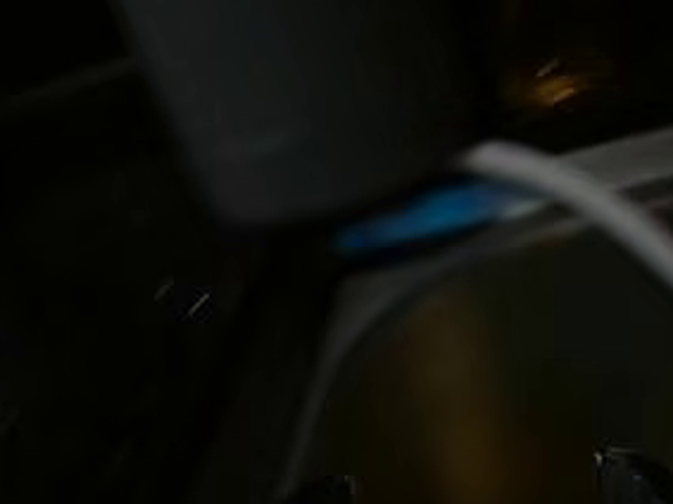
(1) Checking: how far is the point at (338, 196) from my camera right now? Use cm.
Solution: around 33.9 centimetres
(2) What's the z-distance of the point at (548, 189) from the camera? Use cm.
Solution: around 33.9 centimetres
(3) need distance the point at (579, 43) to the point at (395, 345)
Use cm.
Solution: around 13.7 centimetres
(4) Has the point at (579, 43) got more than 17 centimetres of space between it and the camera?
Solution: yes
